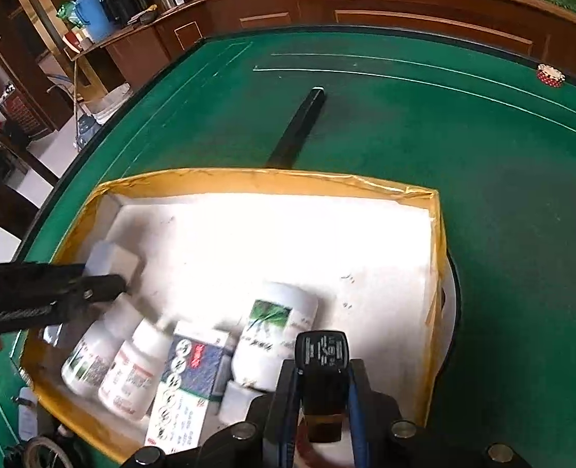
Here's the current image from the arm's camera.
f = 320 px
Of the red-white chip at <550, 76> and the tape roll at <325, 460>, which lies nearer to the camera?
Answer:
The closer one is the tape roll.
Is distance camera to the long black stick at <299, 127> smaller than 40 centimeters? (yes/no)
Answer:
yes
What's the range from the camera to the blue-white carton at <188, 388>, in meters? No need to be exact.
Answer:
The blue-white carton at <188, 388> sits about 0.14 meters away.
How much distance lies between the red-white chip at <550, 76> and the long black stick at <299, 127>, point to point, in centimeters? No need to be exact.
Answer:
roughly 32 centimeters
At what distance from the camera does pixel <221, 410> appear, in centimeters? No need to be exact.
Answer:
Roughly 14 centimeters.
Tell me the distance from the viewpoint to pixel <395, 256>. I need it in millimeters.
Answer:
The camera is 181 millimeters from pixel <395, 256>.
